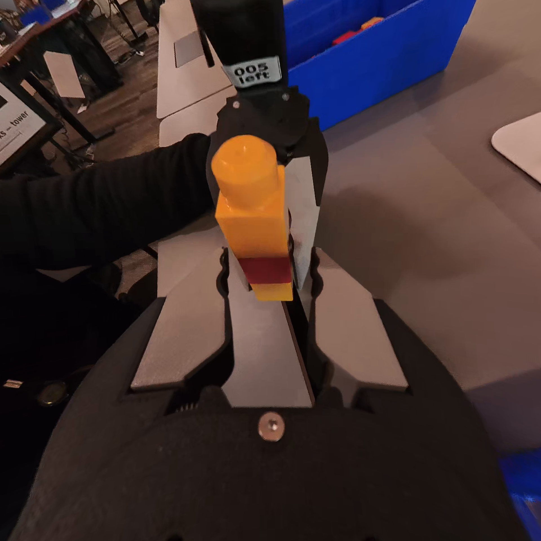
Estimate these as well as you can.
- Give me the range from the camera to the spot at pixel (x=349, y=66). Report lengths in millimeters.
= 293
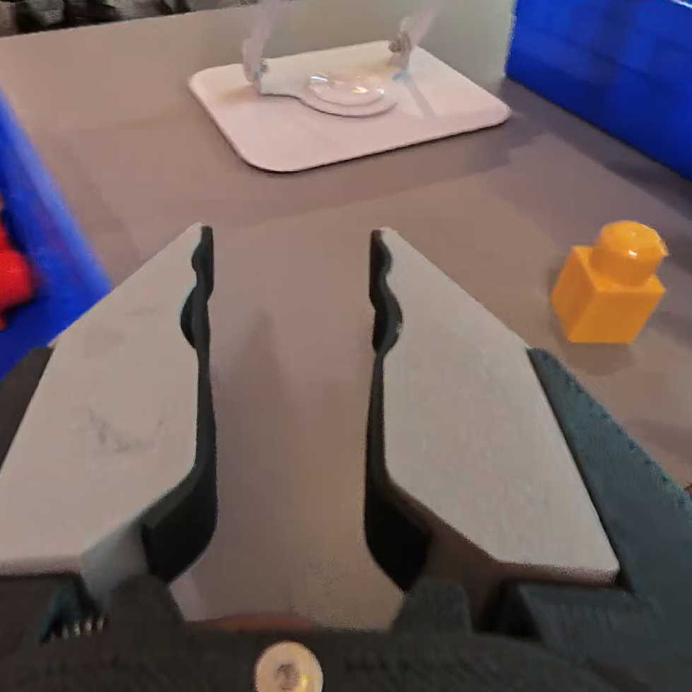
- Give me the range from the camera to the spot at pixel (x=154, y=463). Report lengths in millimeters.
= 74
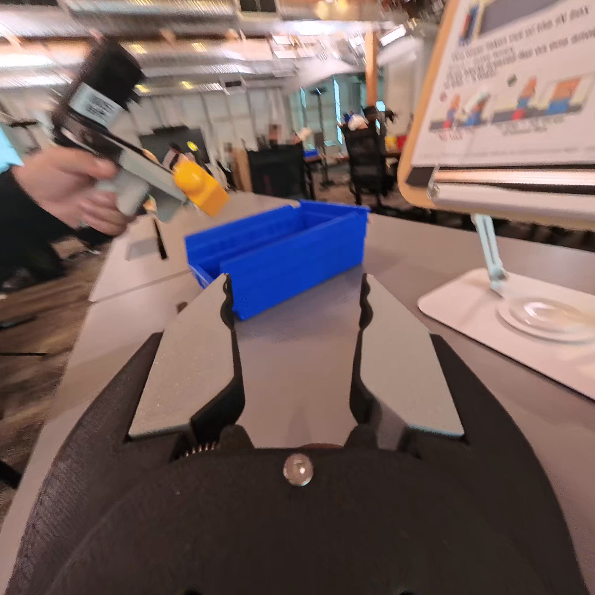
- Give me the range from the camera to the spot at pixel (x=231, y=332). Report lengths in millimeters.
= 91
